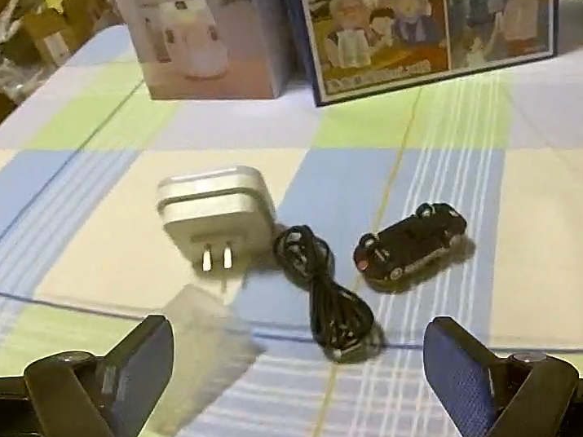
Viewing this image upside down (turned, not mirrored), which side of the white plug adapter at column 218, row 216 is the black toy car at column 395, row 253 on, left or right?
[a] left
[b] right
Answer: a
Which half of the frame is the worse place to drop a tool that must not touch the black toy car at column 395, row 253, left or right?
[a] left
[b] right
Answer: b
